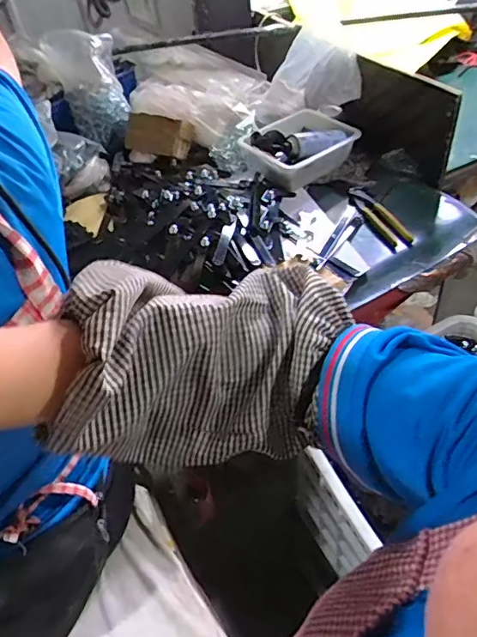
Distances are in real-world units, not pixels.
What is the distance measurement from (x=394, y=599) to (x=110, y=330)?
0.667 feet

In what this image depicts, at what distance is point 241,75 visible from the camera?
1.41 metres

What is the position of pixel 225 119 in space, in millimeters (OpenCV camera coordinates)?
(-33, -493, 1269)

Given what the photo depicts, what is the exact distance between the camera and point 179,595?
2.359 ft

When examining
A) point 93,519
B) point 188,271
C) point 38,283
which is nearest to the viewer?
point 38,283

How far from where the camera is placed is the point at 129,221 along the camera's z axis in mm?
1070

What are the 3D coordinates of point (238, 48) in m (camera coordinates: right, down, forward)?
(-0.001, -0.744, 1.409)

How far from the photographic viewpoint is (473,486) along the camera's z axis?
257 millimetres

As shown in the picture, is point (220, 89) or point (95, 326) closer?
point (95, 326)

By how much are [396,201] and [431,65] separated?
1.59 meters

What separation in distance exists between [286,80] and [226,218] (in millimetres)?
525

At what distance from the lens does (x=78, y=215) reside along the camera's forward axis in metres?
1.15

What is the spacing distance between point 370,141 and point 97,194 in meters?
0.67

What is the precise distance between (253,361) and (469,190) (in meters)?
2.09

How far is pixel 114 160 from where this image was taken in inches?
48.62

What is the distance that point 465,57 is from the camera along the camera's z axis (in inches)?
85.09

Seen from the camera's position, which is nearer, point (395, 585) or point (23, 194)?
point (395, 585)

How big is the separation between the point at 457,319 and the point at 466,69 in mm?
1723

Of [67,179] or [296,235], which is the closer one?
[296,235]

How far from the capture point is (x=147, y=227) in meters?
1.03

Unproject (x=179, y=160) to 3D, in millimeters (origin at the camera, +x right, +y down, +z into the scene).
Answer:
(-143, -384, 1245)

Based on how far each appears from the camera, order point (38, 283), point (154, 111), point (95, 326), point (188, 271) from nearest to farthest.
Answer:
point (95, 326)
point (38, 283)
point (188, 271)
point (154, 111)

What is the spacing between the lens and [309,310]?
0.33 m
